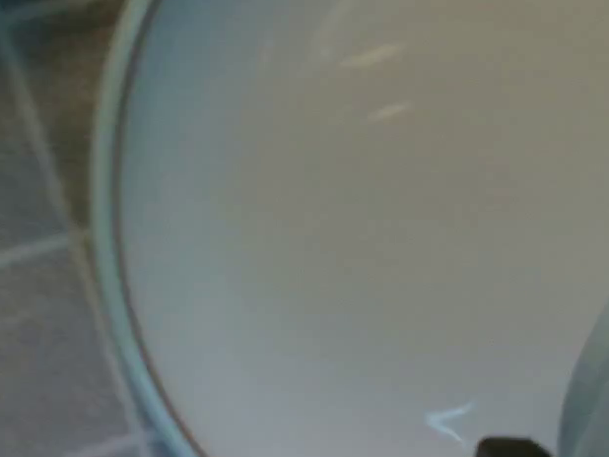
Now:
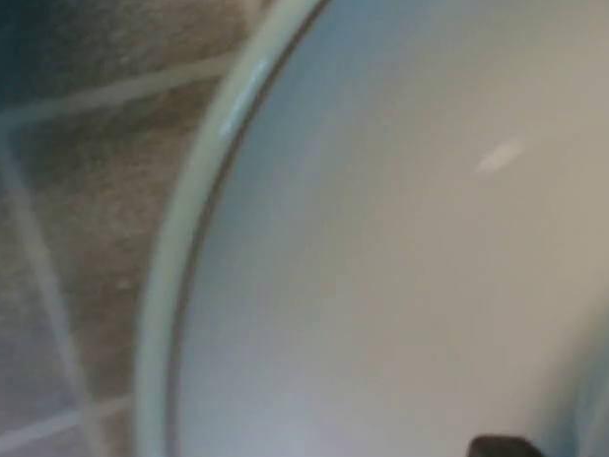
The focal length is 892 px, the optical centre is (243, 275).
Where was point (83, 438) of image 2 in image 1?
[71, 257]
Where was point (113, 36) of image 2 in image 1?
out of view
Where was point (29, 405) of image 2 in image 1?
[28, 224]
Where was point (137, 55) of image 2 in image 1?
out of view
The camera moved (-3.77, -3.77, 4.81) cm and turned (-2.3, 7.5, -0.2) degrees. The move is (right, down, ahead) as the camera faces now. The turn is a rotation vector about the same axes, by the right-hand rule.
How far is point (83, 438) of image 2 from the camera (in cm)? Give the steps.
Same point in image 1: (71, 257)
Lens distortion: small
Without the rotation = (71, 257) rotated by (2.3, -7.5, 0.2) degrees = (-54, 219)
Parallax in y = 219 - 438 = -219 px
Pixels from centre = 219 - 275 = -56 px
Depth = (focal length * move down - pixels from centre * move ahead) / parallax = (892 * (-3.77) - (-56) * 4.81) / (-219) = (-3362.84 - (-269.36)) / (-219) = -3093.48 / (-219) = 14.1 cm
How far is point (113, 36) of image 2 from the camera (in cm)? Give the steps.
Same point in image 1: out of view, so can't triangulate
Depth: about 12.2 cm
